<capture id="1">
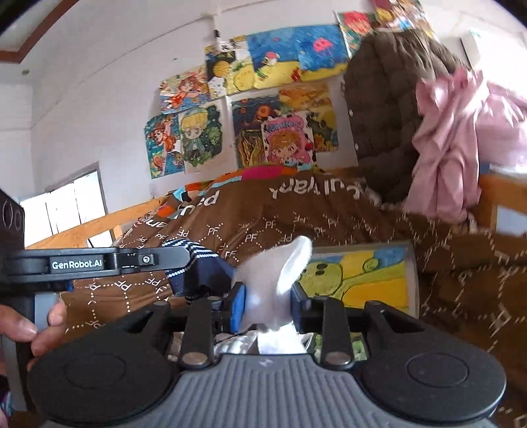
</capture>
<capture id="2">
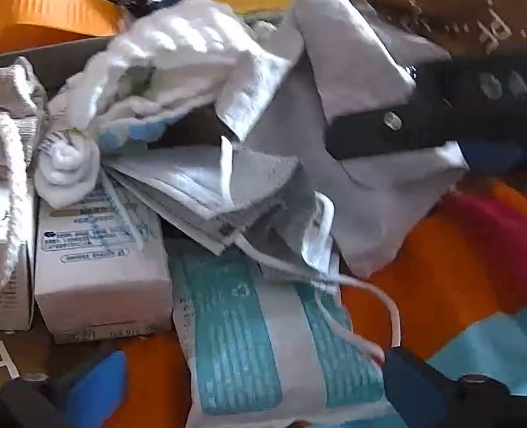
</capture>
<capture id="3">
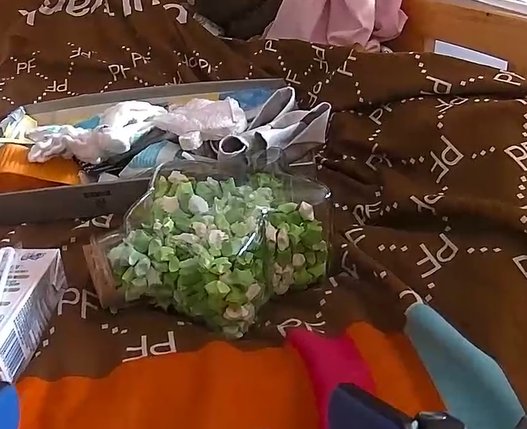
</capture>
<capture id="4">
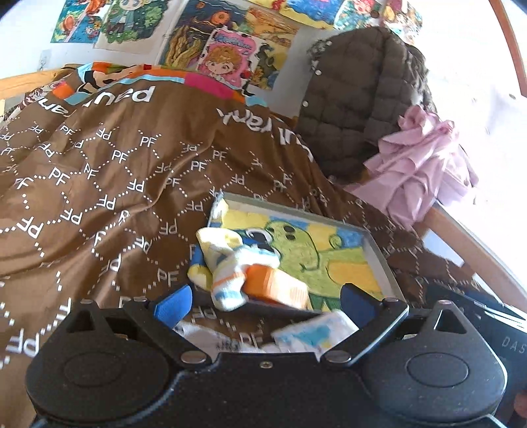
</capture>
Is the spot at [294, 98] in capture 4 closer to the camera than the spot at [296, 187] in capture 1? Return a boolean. false
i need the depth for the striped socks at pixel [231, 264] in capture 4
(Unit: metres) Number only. 0.31
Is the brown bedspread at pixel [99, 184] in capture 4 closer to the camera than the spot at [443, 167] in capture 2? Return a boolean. false
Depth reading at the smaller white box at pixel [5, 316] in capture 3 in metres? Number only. 0.26
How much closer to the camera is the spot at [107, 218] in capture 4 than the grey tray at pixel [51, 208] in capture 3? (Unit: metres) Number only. 0.08
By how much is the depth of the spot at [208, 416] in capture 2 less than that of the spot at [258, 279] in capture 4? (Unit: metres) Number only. 0.16
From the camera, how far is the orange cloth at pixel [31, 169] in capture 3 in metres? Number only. 0.39
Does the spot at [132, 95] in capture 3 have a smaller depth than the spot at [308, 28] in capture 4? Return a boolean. true
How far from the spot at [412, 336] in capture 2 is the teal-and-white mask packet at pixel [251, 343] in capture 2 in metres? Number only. 0.08
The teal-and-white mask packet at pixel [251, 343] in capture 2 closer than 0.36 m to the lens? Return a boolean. true
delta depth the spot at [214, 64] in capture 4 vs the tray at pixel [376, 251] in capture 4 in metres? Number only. 0.36
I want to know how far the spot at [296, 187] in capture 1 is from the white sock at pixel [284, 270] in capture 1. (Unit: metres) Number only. 0.66
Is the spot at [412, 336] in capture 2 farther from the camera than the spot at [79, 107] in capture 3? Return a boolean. false
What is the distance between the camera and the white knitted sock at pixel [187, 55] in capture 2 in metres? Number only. 0.19
